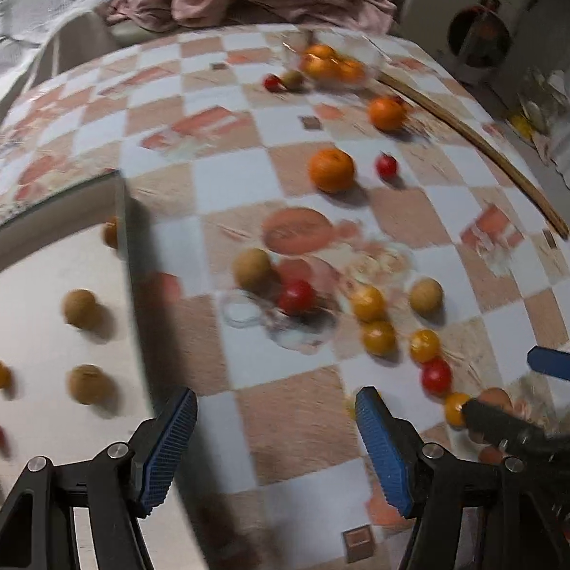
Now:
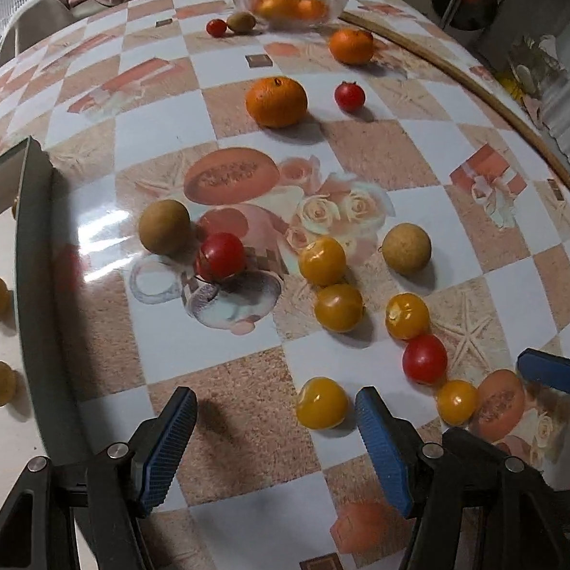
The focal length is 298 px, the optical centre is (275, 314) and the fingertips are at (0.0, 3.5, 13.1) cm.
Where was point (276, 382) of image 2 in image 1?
[332, 390]
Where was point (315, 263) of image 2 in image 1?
[361, 304]
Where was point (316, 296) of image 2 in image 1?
[362, 328]
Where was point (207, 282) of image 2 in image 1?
[287, 315]
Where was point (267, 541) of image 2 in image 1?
[317, 515]
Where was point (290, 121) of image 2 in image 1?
[342, 188]
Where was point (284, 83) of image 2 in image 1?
[341, 158]
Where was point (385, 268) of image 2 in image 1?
[409, 309]
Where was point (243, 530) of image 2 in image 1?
[299, 506]
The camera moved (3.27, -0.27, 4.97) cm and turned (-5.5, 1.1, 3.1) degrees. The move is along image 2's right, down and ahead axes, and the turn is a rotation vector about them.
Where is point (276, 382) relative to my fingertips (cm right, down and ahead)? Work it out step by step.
Match in image 1: (332, 390)
Lens distortion: small
Without the rotation = (332, 390) rotated by (5.5, -1.1, -3.1) degrees = (328, 357)
Shift in x = 328 - 276 = 52 px
Pixels from centre = 328 - 275 = 53 px
Depth = (focal length * move right - pixels from centre * move ahead) / shift = (298 * 3.27 - 53 * 4.97) / 52 = (974.46 - 263.41) / 52 = 711.05 / 52 = 13.7 cm
Right of the camera = (x - centre x) * depth / focal length = (276 - 275) * 13.7 / 298 = 0.0 cm
Down from the camera = (y - centre y) * depth / focal length = (382 - 314) * 13.7 / 298 = 3.1 cm
Offset = (right, down, depth) - fingertips = (0.0, 3.1, 13.7) - (0.0, 3.5, 13.1) = (0.0, -0.4, 0.6) cm
If I closed now, would that point be between the fingertips? maybe
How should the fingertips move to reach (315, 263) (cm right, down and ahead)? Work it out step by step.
Match in image 1: (361, 304)
Lens distortion: too large to triangulate
Depth ≈ 12.5 cm
Right of the camera = (x - centre x) * depth / focal length = (315 - 275) * 12.5 / 298 = 1.7 cm
Down from the camera = (y - centre y) * depth / focal length = (263 - 314) * 12.5 / 298 = -2.1 cm
Offset = (right, down, depth) - fingertips = (1.7, -2.1, 12.5) - (0.0, 3.5, 13.1) = (1.7, -5.6, -0.6) cm
If I closed now, would that point be between the fingertips? no
